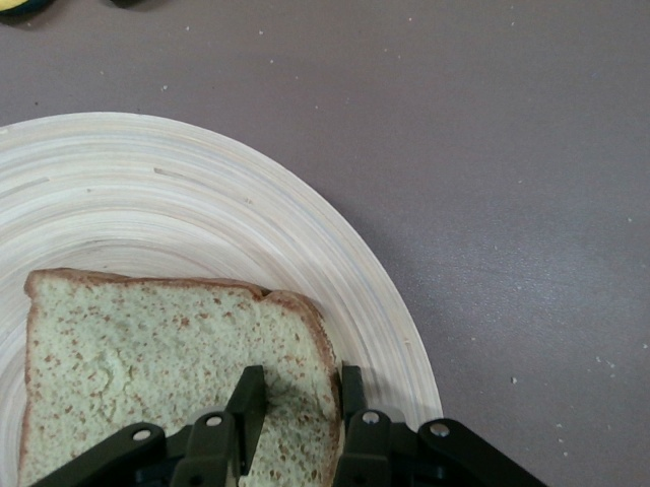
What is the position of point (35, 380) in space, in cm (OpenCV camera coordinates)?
(-12.9, 6.0, 17.2)

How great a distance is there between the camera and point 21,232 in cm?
19.2

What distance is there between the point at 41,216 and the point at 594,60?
0.955 feet

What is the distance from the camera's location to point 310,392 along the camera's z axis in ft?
0.52

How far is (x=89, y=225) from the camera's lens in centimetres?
19.3

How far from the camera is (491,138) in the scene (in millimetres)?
202

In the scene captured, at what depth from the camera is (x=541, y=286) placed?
0.19m

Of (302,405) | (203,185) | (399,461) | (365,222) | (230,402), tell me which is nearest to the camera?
(399,461)

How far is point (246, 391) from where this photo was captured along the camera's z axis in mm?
140

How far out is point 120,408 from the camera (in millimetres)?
166

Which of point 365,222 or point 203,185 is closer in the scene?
point 203,185

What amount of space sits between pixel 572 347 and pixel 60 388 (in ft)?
0.77

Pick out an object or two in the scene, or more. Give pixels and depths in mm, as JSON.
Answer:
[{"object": "bread", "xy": [133, 346], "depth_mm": 168}, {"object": "plate", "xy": [204, 203], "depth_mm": 182}]

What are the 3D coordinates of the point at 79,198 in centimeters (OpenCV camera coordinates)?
(-12.0, -2.3, 18.8)

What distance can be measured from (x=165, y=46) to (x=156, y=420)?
200 mm

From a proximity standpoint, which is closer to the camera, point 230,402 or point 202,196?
point 230,402

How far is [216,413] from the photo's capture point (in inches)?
4.74

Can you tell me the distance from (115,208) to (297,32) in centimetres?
13.6
